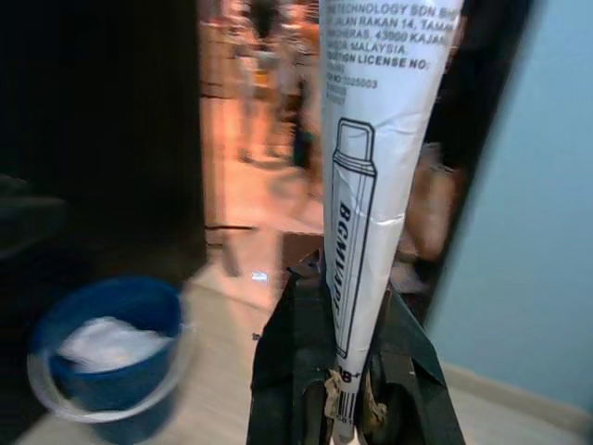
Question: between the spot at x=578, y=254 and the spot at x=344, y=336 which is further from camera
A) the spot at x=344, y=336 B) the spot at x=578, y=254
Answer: B)

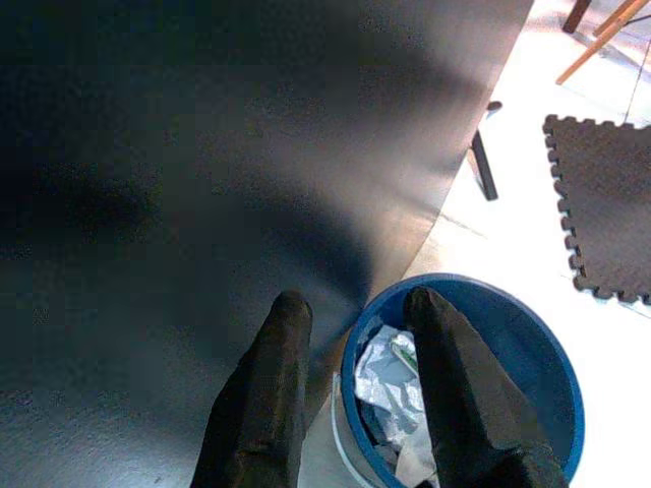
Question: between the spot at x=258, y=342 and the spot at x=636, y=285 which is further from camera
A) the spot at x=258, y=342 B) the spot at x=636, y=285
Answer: B)

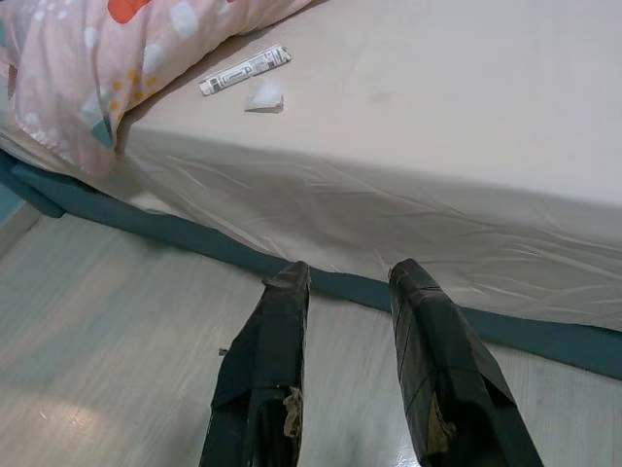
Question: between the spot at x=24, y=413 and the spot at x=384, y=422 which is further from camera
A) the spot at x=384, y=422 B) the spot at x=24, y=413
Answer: B)

